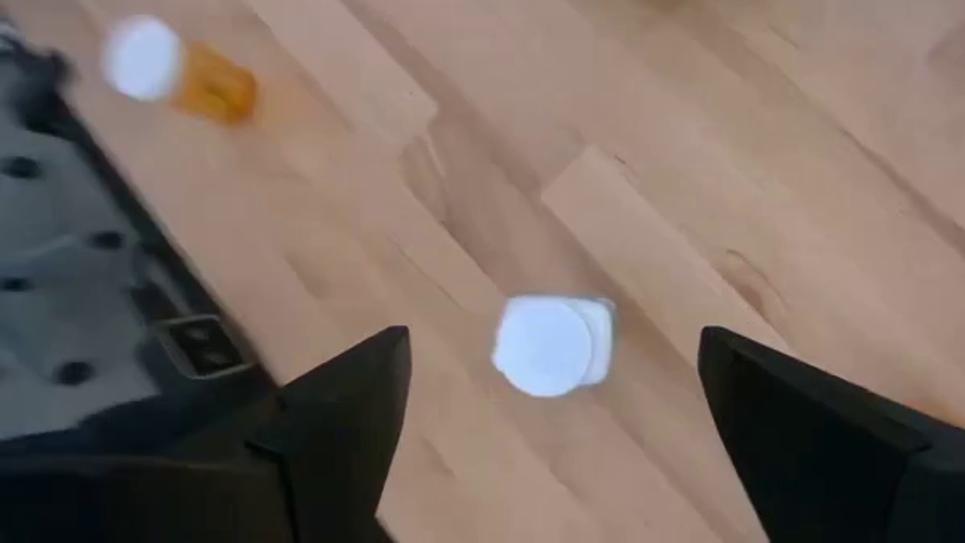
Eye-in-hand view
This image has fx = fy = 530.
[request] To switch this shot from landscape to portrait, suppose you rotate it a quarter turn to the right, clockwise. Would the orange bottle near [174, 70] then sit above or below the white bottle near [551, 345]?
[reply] above
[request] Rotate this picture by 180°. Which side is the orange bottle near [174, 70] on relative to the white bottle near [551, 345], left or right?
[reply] right
